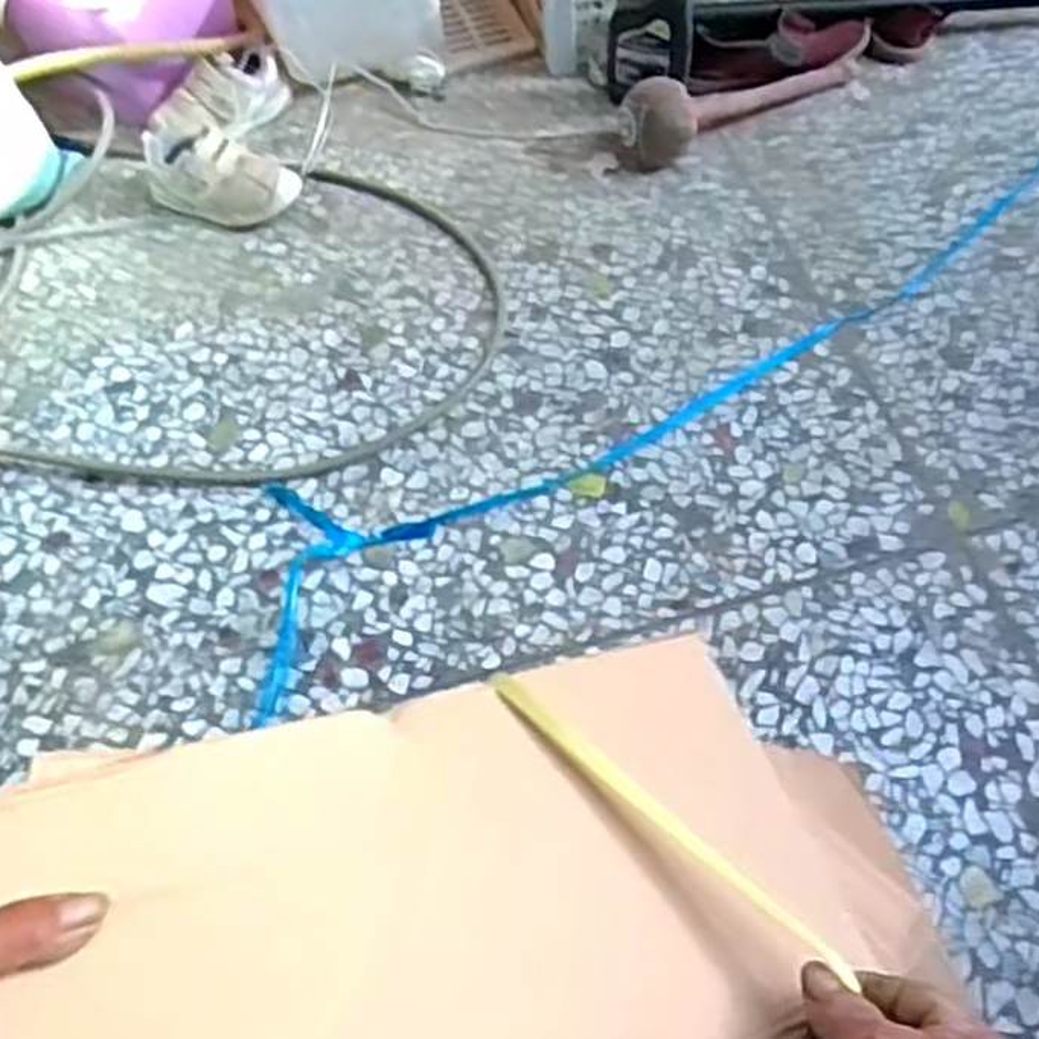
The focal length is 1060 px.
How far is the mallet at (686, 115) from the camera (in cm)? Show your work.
Edge pixels: (632, 161), (851, 61)
Real size ≈ 25.8 cm
Apparent size = √((851 − 632)² + (161 − 61)²) = 241 px
Distance from the camera = focal length × real size ÷ apparent size = 1060 × 25.8 ÷ 241 = 113.5 cm
